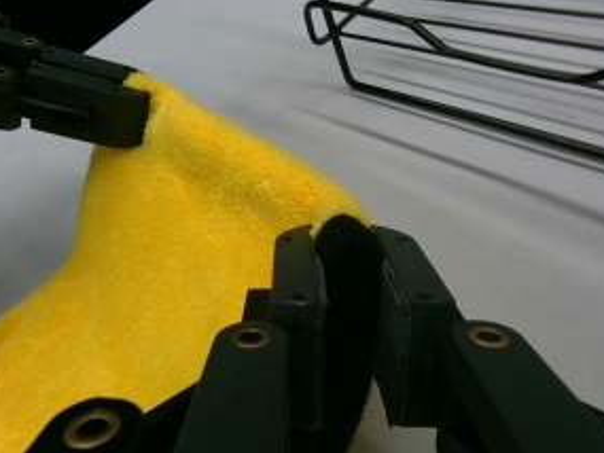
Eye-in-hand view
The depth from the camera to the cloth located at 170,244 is 17.1 cm.
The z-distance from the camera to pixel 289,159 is 13.7 cm.
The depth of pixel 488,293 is 15.6 cm.
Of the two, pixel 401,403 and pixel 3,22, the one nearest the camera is pixel 401,403.
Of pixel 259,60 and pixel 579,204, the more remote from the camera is pixel 259,60.
